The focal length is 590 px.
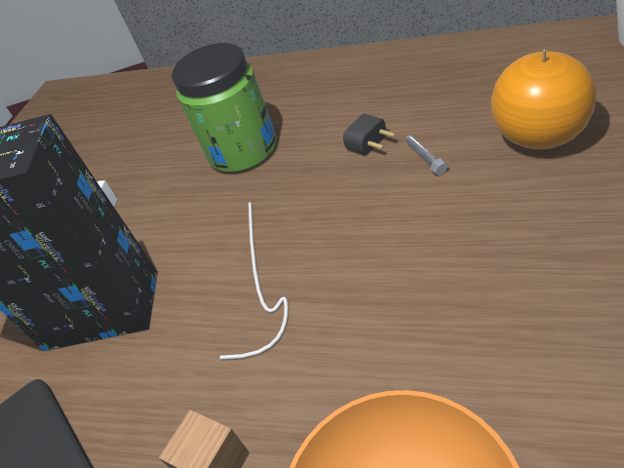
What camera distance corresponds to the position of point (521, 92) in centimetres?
46.8

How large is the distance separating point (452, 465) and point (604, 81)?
0.398m

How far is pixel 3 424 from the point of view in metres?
0.435

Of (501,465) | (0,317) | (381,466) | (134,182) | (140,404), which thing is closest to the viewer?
(501,465)

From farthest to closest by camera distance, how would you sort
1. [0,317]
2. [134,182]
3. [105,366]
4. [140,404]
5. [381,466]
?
1. [134,182]
2. [0,317]
3. [105,366]
4. [140,404]
5. [381,466]

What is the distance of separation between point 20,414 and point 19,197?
174 mm

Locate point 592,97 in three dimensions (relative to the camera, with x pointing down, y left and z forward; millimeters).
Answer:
(-109, -223, 468)

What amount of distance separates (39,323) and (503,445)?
1.156ft

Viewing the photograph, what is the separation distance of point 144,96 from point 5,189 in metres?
0.408

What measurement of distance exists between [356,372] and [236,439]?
93 mm

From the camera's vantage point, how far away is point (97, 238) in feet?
1.399

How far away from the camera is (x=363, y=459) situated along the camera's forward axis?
36.0 centimetres

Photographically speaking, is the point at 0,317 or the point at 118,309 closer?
the point at 118,309

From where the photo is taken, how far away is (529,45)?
621 mm

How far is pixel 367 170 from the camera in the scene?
549 millimetres

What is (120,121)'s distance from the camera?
0.717 m

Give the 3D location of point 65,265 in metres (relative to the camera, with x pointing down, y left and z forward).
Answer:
(0.023, 0.175, 0.419)

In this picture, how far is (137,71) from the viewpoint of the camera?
2.610 ft

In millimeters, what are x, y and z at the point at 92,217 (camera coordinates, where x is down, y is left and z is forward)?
(-12, 159, 426)

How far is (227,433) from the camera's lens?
14.28 inches

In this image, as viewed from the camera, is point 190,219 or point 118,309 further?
point 190,219

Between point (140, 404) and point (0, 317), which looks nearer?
point (140, 404)

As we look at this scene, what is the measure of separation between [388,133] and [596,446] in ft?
1.053
